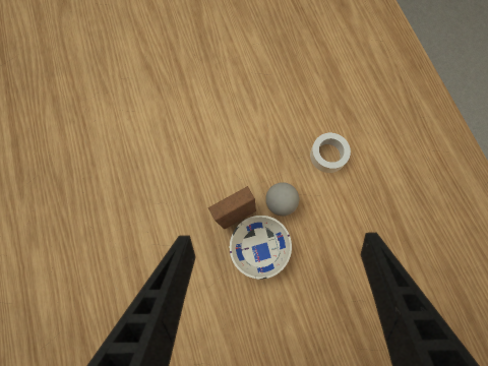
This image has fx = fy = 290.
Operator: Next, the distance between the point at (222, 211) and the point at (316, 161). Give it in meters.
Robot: Approximately 0.143 meters.
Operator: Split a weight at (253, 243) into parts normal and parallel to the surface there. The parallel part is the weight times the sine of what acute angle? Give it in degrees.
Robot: Approximately 0°.
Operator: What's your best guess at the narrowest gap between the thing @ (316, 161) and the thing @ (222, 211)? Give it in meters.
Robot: Approximately 0.095 meters.
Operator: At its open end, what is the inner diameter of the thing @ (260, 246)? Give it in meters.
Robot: Approximately 0.065 meters.
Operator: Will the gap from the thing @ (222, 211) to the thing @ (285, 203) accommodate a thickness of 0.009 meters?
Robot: Yes.
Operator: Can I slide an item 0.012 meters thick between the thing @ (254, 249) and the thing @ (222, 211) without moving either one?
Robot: No.
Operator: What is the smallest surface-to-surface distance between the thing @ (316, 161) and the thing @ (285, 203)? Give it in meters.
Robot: Approximately 0.045 meters.
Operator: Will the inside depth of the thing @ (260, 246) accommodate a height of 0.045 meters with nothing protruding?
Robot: No.
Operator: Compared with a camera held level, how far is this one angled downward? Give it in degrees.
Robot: Approximately 74°.
